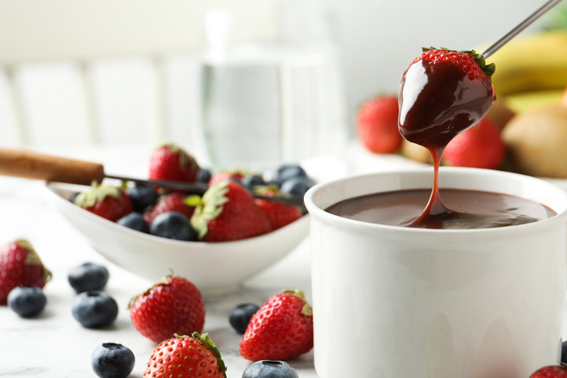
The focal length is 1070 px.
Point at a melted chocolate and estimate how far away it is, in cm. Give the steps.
Position in the image: (454, 198)
Opposite edges: (328, 208), (554, 213)
Apparent span = sqrt((554 - 328)^2 + (213 - 208)^2) = 226 px
Actual span: about 8.3 cm
Depth = focal length * actual span / apparent span = 1070 * 8.3 / 226 = 39.3 cm
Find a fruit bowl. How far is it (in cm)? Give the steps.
Position in the image: (173, 253)
Opposite edges: (54, 206), (274, 263)
Apparent span = sqrt((274 - 54)^2 + (263 - 206)^2) = 227 px
Actual span: about 9.6 cm
Depth = focal length * actual span / apparent span = 1070 * 9.6 / 227 = 45.3 cm
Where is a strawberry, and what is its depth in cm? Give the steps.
Position in the image: (444, 96)
Opposite edges: (406, 139), (479, 54)
Apparent span = sqrt((479 - 406)^2 + (139 - 54)^2) = 112 px
Actual span: about 3.8 cm
Depth = focal length * actual span / apparent span = 1070 * 3.8 / 112 = 36.3 cm
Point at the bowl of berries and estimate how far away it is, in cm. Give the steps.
Position in the image: (192, 221)
Opposite edges: (57, 211), (305, 223)
Apparent span = sqrt((305 - 57)^2 + (223 - 211)^2) = 248 px
Actual span: about 10.7 cm
Depth = focal length * actual span / apparent span = 1070 * 10.7 / 248 = 46.2 cm
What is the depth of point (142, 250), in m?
0.44
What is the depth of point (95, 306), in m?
0.43
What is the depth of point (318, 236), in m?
0.37
